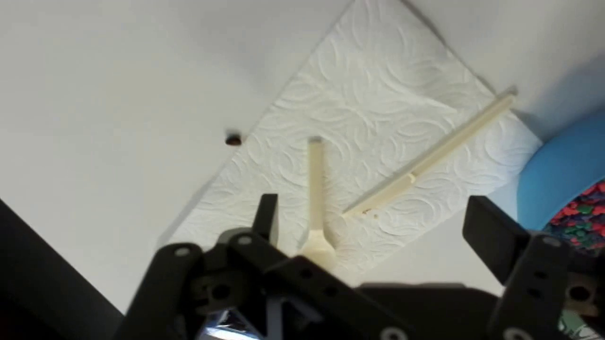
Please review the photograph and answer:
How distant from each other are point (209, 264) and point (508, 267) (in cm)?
10.7

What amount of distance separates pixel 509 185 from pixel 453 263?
0.364 feet

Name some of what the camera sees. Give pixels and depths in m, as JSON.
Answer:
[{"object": "blue bowl", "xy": [552, 172], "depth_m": 0.217}, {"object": "knife", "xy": [440, 154], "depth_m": 0.248}, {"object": "spoon", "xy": [316, 188], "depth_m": 0.265}]

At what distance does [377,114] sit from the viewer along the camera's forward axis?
0.23 m

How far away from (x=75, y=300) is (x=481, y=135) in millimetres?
921

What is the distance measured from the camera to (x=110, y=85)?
0.666ft

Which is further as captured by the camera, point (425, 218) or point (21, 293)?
point (21, 293)

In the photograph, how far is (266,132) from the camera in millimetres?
231

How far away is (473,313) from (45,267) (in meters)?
0.87

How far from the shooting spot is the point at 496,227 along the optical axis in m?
0.14

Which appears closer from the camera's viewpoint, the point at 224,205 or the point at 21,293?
the point at 224,205

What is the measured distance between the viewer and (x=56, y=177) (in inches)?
9.71

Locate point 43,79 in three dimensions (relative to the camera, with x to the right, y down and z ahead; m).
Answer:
(-0.149, -0.053, 0.198)

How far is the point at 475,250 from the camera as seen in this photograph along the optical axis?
0.15m

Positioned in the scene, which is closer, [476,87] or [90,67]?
[90,67]

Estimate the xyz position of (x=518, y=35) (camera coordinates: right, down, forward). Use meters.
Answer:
(0.120, -0.077, 0.196)

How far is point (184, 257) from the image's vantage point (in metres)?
0.10

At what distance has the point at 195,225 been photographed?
0.28 m
